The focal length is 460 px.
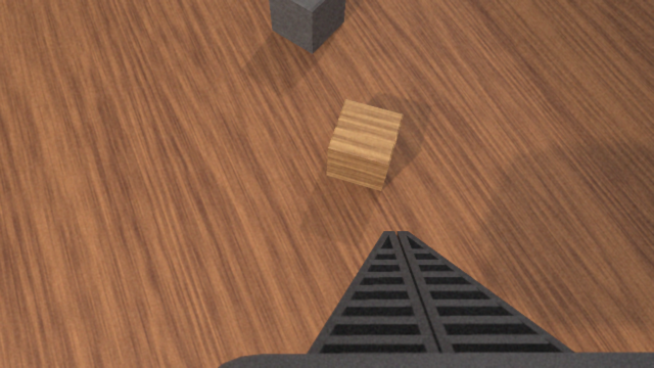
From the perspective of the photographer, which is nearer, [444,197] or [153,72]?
[444,197]

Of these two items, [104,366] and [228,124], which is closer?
[104,366]

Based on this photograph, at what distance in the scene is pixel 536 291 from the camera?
0.253 m

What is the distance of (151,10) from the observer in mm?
337

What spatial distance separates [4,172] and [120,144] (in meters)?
0.068

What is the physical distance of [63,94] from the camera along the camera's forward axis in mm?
302

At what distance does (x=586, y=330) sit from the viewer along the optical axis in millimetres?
244

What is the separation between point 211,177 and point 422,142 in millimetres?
135

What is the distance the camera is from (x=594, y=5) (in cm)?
35.2

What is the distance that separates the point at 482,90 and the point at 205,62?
192 millimetres

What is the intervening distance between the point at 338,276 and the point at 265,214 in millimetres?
57

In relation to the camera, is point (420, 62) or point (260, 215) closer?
point (260, 215)

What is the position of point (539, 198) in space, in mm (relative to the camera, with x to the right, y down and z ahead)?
(129, 9, 278)

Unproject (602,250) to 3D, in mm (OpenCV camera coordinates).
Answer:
(159, 39, 264)

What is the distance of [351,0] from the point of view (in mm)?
347

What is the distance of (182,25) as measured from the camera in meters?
0.332

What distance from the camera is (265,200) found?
272mm
